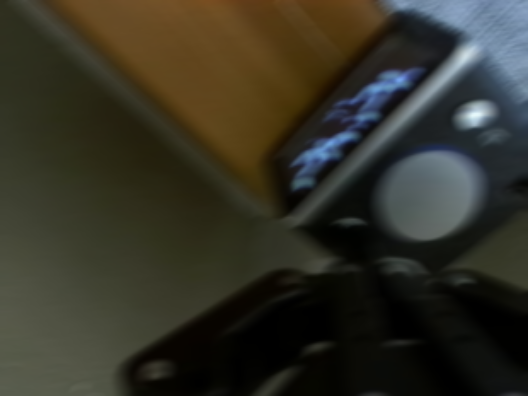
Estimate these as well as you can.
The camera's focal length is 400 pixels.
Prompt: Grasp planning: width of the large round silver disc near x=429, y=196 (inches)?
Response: 1.5

